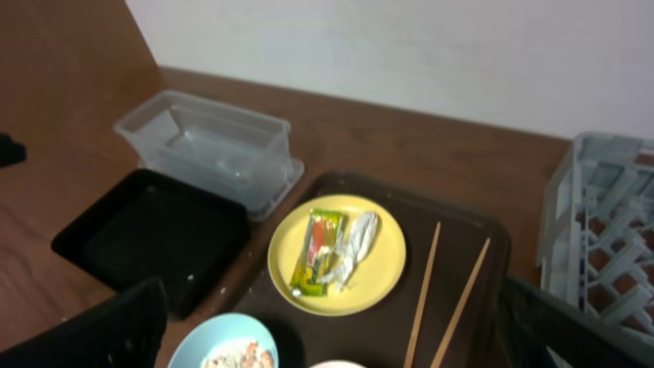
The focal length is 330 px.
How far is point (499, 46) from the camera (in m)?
0.51
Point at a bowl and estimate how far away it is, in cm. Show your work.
Position in the image: (228, 327)
Edges: (184, 340), (273, 340)
Span in pixels = 273 - 184 = 89 px
True span ≈ 9.9 cm
Distance from the camera = focal length · true span / span in pixels = 330 · 9.9 / 89 = 36.7 cm
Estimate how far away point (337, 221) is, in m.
0.48
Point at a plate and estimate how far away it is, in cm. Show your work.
Position in the image: (378, 271)
Edges: (268, 255), (405, 255)
Span in pixels = 405 - 268 = 137 px
True span ≈ 18.4 cm
Distance from the camera = focal length · true span / span in pixels = 330 · 18.4 / 137 = 44.3 cm
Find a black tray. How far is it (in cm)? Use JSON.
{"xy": [159, 229], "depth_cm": 53.8}
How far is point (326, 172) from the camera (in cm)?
56.0
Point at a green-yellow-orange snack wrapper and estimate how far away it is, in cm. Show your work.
Position in the image: (323, 236)
Edges: (305, 296), (330, 210)
Span in pixels = √((330 - 305)² + (296 - 210)²) = 90 px
True span ≈ 12.9 cm
Distance from the camera = focal length · true span / span in pixels = 330 · 12.9 / 90 = 47.3 cm
